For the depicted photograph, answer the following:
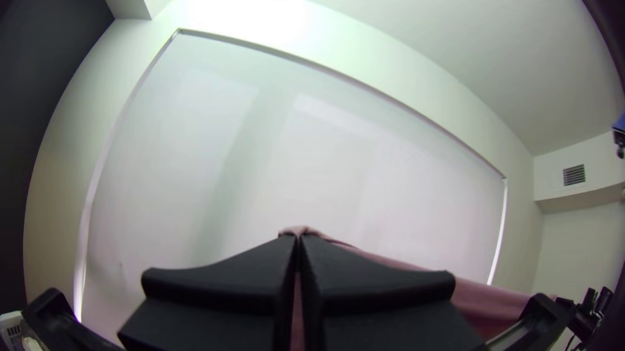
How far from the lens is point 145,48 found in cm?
71.1

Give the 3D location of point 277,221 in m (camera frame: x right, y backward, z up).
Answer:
(-0.060, -0.698, -0.131)

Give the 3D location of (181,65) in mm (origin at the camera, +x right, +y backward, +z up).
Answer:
(-454, -722, 454)

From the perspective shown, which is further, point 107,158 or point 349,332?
point 107,158

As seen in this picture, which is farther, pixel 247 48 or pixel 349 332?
pixel 247 48

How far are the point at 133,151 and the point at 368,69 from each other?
997mm

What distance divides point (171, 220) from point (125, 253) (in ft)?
0.793

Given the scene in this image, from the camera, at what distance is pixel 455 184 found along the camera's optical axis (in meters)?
0.845

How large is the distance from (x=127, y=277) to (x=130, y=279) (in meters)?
0.016

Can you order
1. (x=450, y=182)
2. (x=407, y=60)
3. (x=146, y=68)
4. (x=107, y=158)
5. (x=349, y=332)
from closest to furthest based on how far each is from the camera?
(x=349, y=332) < (x=107, y=158) < (x=146, y=68) < (x=450, y=182) < (x=407, y=60)

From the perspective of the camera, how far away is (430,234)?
0.782 meters

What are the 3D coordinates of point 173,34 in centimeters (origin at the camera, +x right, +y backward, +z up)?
(-55.4, -74.2, 65.4)

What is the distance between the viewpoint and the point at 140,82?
0.684m

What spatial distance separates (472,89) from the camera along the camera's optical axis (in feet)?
3.287

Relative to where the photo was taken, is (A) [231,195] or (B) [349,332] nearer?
(B) [349,332]

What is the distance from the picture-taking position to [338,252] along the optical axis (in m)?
0.072

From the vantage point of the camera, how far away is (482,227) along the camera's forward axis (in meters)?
0.849

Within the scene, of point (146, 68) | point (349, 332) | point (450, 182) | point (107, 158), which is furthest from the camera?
point (450, 182)

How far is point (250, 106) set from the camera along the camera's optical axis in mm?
739

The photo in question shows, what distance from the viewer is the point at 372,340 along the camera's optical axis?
32mm

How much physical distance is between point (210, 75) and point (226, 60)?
0.088 metres

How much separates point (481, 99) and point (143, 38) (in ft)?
6.470

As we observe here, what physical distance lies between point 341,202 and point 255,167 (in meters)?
0.305
